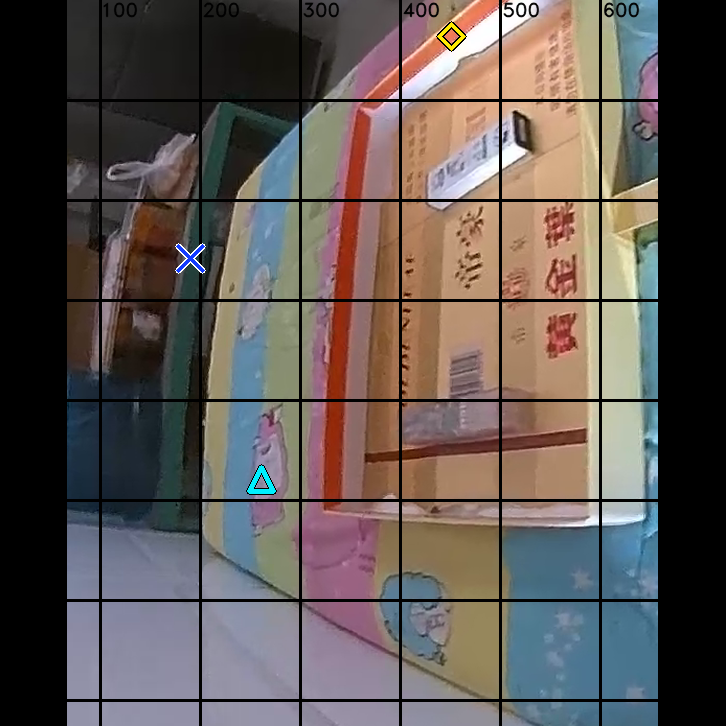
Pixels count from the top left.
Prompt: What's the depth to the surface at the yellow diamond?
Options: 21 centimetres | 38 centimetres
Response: 38 centimetres

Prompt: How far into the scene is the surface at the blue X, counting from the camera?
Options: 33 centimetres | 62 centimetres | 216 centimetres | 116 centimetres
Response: 116 centimetres

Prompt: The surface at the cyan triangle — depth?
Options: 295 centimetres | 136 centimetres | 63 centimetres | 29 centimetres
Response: 63 centimetres

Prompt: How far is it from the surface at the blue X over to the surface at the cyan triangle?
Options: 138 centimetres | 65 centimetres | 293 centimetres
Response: 65 centimetres

